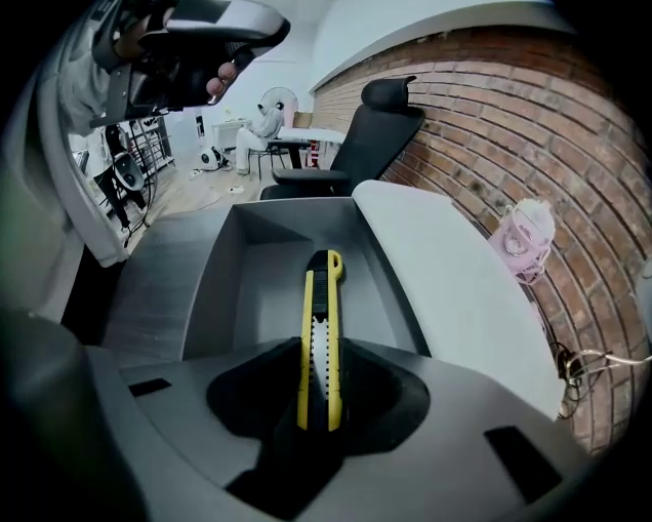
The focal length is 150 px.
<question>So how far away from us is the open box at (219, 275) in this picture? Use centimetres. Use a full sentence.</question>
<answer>The image puts the open box at (219, 275) at a depth of 10 centimeters.</answer>
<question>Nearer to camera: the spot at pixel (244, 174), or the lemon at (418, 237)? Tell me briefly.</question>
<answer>I can't see the lemon here.</answer>
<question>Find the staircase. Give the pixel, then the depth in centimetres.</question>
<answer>No staircase in view, so I can't say.</answer>
